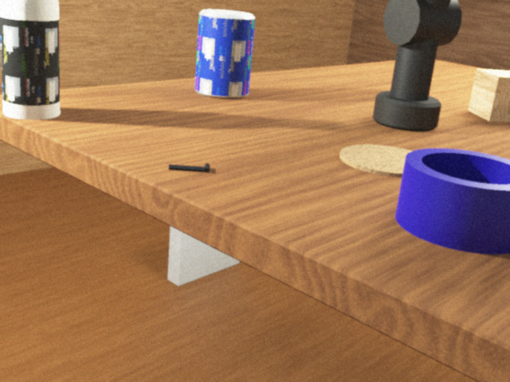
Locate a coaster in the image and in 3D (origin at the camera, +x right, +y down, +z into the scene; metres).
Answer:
(375, 159), at (0.120, -0.031, 0.647)

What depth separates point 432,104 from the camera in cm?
78.8

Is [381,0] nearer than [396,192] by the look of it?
No

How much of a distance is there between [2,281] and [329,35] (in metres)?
2.76

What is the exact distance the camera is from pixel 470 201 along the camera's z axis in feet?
1.47

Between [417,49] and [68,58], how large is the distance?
250.8cm

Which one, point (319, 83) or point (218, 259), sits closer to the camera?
point (319, 83)

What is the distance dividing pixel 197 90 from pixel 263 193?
0.38 meters

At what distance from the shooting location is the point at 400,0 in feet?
2.51

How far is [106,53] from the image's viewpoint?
3.13 meters

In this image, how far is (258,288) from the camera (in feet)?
7.10

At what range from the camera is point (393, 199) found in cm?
55.1

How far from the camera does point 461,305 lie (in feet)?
1.26

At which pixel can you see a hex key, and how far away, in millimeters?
(190, 168), 572 millimeters

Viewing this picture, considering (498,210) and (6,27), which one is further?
(6,27)

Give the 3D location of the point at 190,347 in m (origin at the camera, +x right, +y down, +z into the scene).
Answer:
(-0.180, 0.433, 1.806)

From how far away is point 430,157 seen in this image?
0.52 meters

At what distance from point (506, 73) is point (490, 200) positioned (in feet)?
1.74

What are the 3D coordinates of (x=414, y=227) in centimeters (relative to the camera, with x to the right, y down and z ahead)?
(11.7, 2.7, 47.8)
